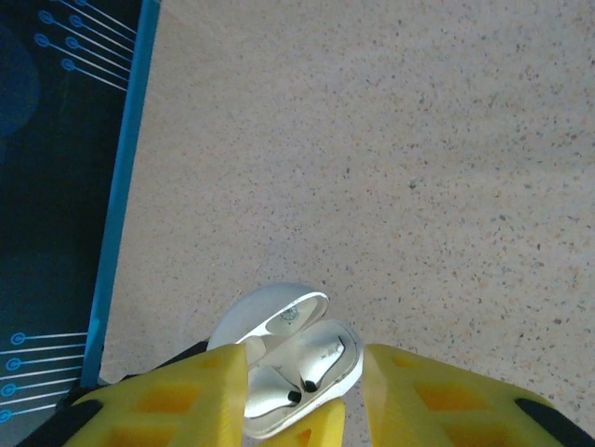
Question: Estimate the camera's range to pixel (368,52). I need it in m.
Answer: 0.344m

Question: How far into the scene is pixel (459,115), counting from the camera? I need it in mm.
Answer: 284mm

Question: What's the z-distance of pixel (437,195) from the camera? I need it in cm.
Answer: 28.6cm

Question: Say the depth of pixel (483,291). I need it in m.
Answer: 0.256m

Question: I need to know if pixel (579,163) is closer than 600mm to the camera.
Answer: yes

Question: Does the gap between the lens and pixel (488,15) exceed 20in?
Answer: no

